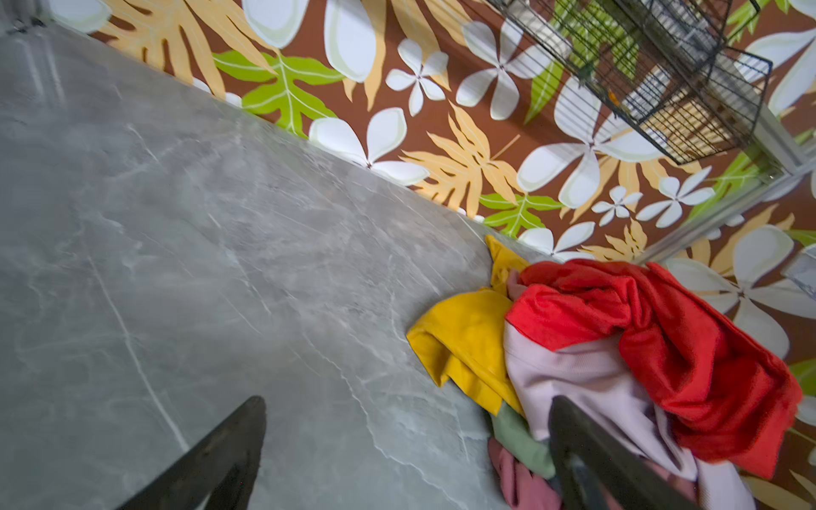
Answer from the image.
Suppose the robot wants the red garment located at (729, 390) dead centre in its view. Should it rotate the camera right or left?
right

If I flick the red garment located at (729, 390) sideways toward whichever left-or-right border of the image is farthest, does it go right or left?
left

